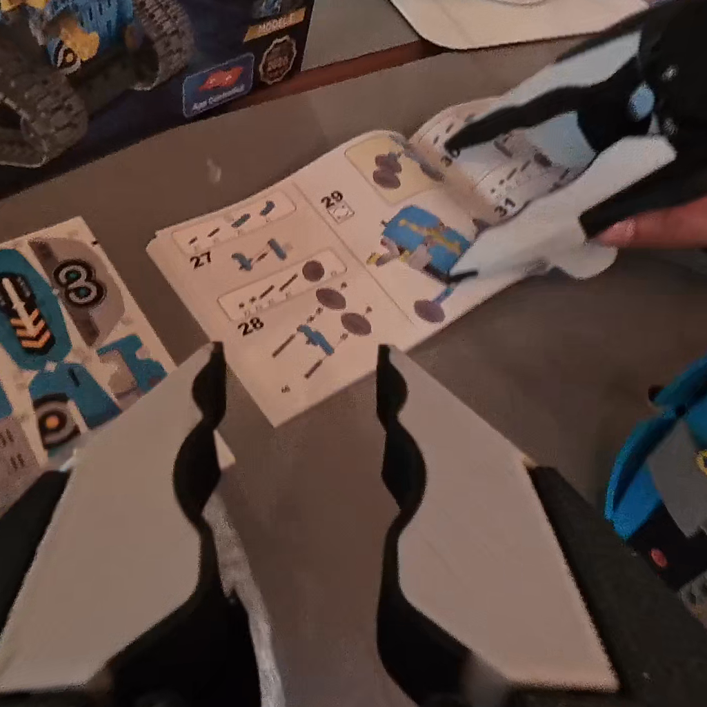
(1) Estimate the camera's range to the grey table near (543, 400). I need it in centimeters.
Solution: about 28.4 centimetres
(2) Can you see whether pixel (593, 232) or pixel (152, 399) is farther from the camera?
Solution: pixel (593, 232)
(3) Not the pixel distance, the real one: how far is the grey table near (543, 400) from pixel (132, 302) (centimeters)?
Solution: about 21.1 centimetres
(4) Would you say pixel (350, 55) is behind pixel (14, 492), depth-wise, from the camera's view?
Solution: yes
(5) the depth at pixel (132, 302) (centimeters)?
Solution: about 27.4 centimetres
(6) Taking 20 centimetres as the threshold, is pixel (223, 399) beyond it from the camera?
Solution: no
